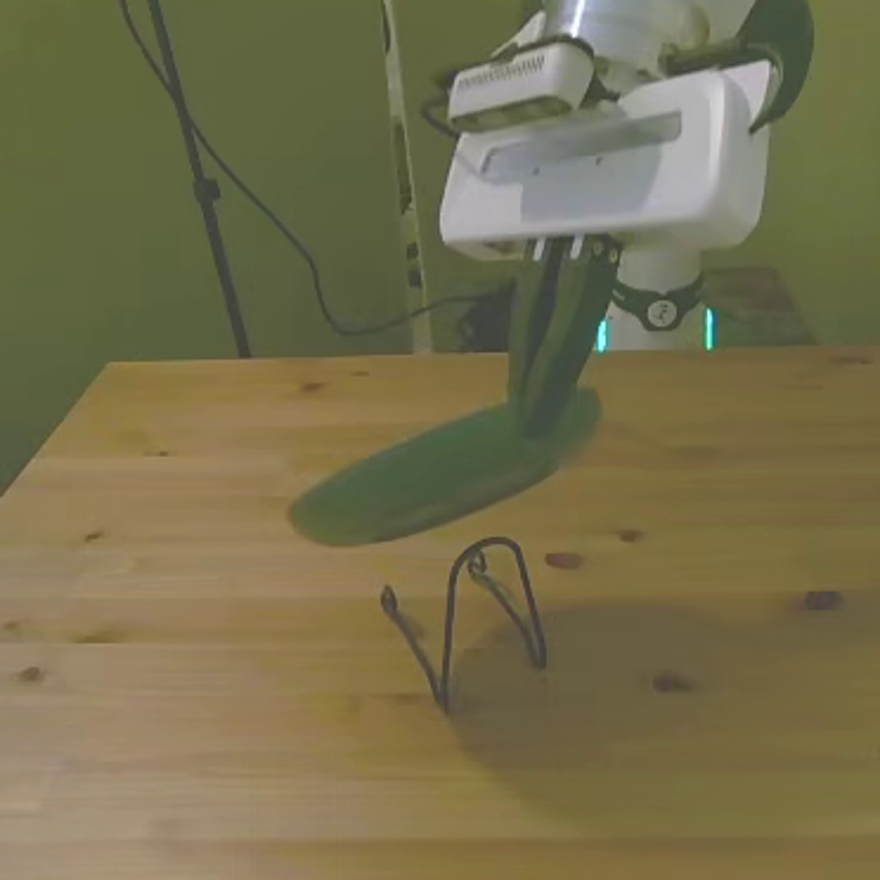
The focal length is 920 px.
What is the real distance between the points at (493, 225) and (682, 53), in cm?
12.9
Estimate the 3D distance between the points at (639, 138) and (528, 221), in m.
0.074
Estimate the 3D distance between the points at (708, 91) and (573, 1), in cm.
9.4
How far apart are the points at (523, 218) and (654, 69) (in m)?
0.096
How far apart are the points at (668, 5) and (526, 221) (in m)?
0.123
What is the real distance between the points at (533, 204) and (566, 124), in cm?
4.5
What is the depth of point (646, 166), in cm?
42.2
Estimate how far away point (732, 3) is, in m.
0.538
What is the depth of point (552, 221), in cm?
46.4
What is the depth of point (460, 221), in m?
0.517
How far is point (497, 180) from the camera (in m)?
0.501
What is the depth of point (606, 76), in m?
0.450
